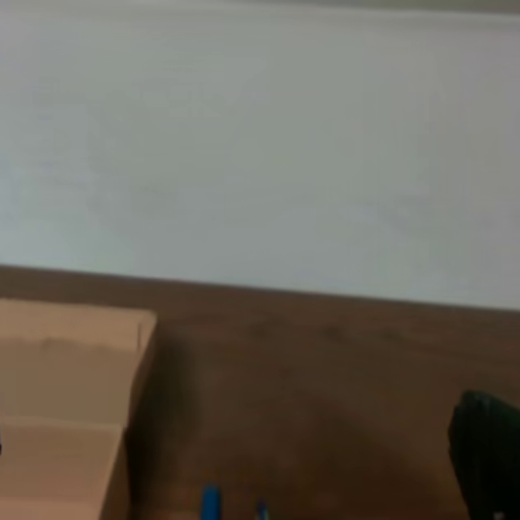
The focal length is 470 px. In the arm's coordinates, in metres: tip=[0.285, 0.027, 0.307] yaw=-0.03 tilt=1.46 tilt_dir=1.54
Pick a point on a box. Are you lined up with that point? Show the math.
Box: pixel (52, 356)
Where the gripper would land if it went straight down: below the image
Error right in the image ≈ -0.159 m
Error up in the image ≈ 0.272 m
Image right, in the arm's axes = (cos(yaw), sin(yaw)) = (cos(-0.03), sin(-0.03)) = (1.000, -0.030)
Image up, in the arm's axes = (-sin(yaw), cos(yaw)) = (0.030, 1.000)
Move = error right · image right + error up · image up = -0.159 · (1.000, -0.030) + 0.272 · (0.030, 1.000) = (-0.151, 0.277) m
New position = tip + move = (0.285, 0.027) + (-0.151, 0.277) = (0.134, 0.304) m
Length of the move = √((-0.151)² + 0.277²) = 0.315 m
Lined up (within 0.02 m)? 0.315 ≥ 0.02, so no
